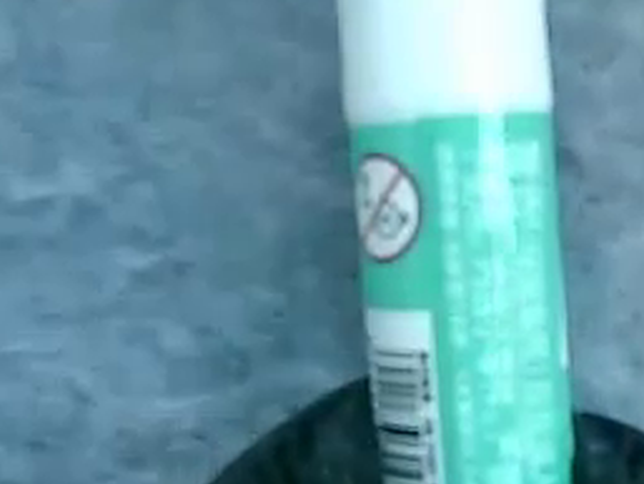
Say the depth of the green-and-white glue stick at (454, 292).
11 centimeters
In terms of depth, which comes first from the camera: the spot at (444, 420) or the spot at (93, 169)?
the spot at (444, 420)
Give the depth of the spot at (527, 392) relative to the camera.
11 centimeters
nearer the camera? the spot at (276, 425) or the spot at (364, 206)
the spot at (364, 206)
